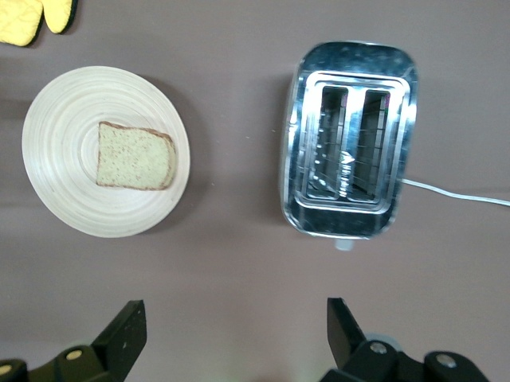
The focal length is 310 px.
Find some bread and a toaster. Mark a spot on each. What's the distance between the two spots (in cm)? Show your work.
Bread: at (135, 155), depth ≈ 54.7 cm
Toaster: at (350, 140), depth ≈ 38.8 cm
Offset in the image plane ≈ 33.3 cm
Depth offset = 54.7 - 38.8 = 15.9 cm
Straight-line distance = √(offset in the image plane² + depth offset²) = √(33.3² + 15.9²) = 36.9 cm
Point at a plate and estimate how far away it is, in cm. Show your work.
Location: (64, 183)
Opposite edges: (105, 67), (105, 237)
Size in the image = 237 - 67 = 170 px
True size ≈ 30.3 cm
Depth = focal length · true size / size in the image = 310 · 30.3 / 170 = 55.3 cm
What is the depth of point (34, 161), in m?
0.561
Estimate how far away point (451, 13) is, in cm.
51.7
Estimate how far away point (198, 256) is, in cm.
61.1
